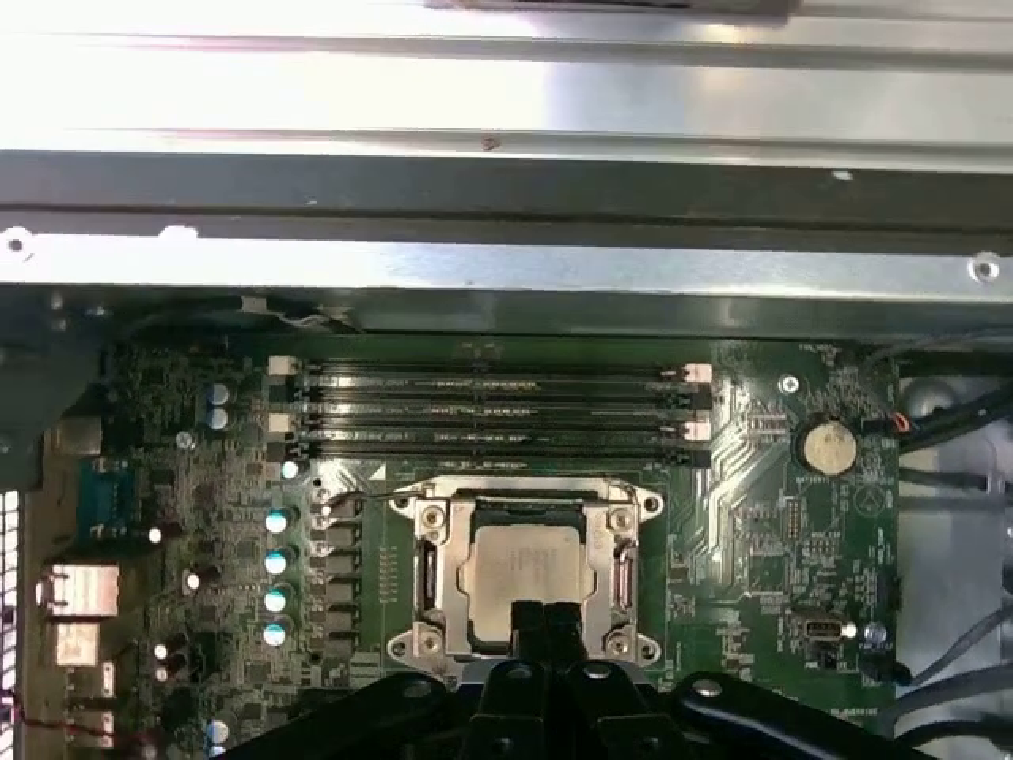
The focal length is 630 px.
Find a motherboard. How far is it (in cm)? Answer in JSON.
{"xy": [318, 515], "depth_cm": 23.5}
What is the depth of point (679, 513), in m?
0.238
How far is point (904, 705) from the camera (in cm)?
21.7
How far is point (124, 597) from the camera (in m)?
0.211
